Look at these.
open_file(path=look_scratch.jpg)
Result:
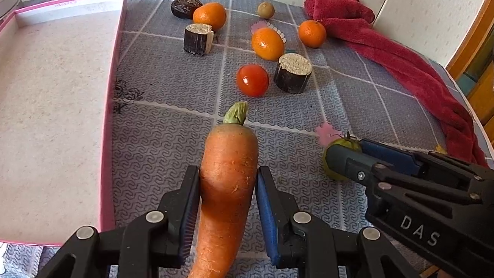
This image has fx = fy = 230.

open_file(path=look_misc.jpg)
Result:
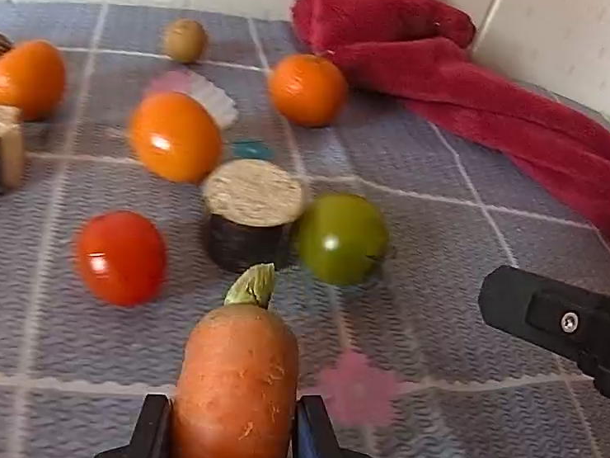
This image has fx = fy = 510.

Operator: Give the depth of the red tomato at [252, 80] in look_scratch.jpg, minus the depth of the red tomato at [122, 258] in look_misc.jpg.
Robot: 51 millimeters.
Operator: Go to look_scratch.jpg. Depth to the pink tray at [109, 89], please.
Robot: 157 millimeters.
